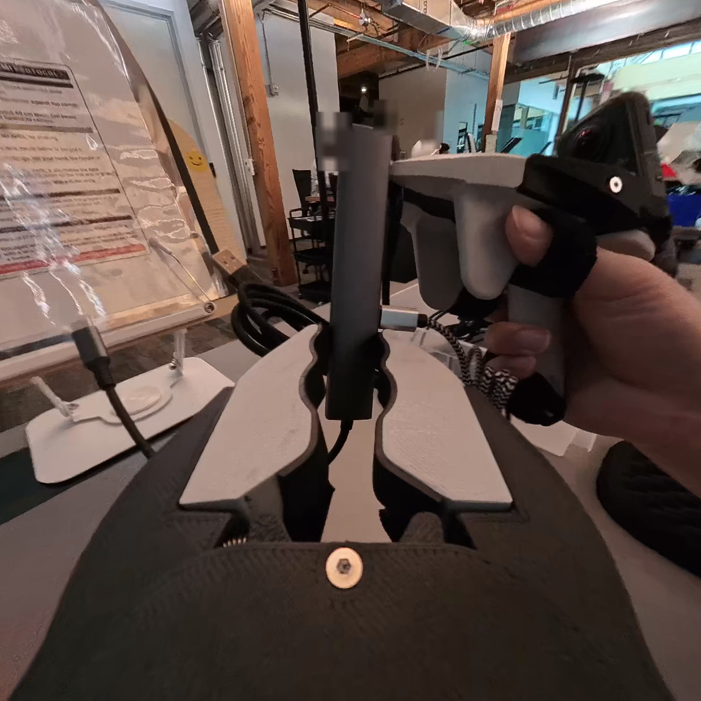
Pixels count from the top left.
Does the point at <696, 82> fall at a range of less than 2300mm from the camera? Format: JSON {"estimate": false}
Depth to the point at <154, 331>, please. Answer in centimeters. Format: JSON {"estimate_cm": 33.7}
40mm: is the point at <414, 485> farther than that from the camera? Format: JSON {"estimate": true}
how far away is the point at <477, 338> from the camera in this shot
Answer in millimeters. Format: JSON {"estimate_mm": 520}
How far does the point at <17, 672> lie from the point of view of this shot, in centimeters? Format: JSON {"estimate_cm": 20.1}
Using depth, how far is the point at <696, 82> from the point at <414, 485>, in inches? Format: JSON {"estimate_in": 291.1}
